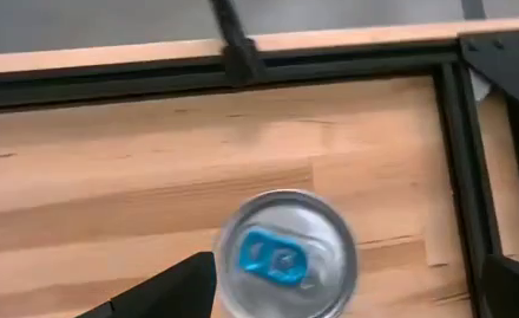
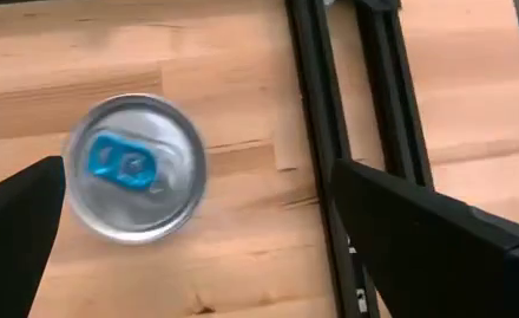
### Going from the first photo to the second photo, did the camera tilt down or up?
Down

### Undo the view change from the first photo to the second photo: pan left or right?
Left

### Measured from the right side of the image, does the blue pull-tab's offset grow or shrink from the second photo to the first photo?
Shrink

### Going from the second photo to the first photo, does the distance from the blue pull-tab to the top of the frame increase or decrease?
Increase

